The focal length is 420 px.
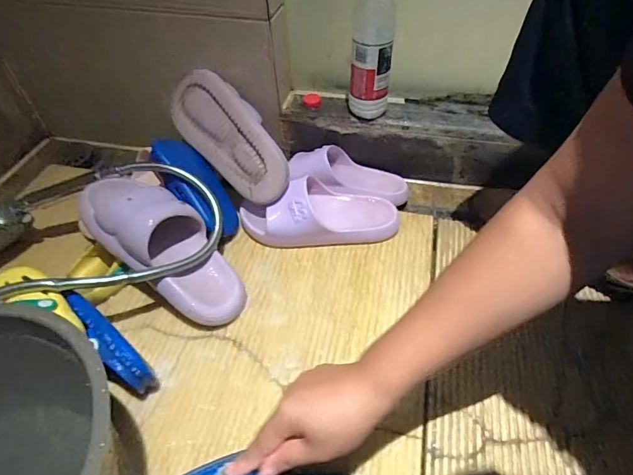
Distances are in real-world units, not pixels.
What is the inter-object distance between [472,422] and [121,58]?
786 mm

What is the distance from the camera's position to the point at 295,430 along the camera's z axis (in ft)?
1.208

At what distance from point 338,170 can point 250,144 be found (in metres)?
0.169

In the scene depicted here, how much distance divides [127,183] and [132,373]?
266mm

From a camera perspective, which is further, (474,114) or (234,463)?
(474,114)

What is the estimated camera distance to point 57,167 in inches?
31.44

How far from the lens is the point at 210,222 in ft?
2.060

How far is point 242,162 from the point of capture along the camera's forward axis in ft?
2.087

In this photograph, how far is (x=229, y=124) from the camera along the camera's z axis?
643 mm

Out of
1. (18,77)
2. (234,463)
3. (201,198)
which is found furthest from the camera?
(18,77)

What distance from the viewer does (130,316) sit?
1.918ft

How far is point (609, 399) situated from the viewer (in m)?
0.480

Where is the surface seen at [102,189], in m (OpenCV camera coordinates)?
(-0.294, -0.066, 0.577)

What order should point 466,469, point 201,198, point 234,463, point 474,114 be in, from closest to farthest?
point 234,463, point 466,469, point 201,198, point 474,114

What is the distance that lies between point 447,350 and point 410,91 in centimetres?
48.6

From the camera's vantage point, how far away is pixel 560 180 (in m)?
0.312

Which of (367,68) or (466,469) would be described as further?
(367,68)

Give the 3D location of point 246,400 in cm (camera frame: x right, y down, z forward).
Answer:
(-8.2, 18.9, 50.3)

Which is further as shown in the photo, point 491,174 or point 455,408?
point 491,174

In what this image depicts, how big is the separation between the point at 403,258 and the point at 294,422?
1.075 ft

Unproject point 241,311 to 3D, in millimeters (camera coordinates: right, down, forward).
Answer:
(-99, 97, 565)

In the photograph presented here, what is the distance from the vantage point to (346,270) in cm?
62.0

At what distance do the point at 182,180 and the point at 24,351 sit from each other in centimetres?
28.4
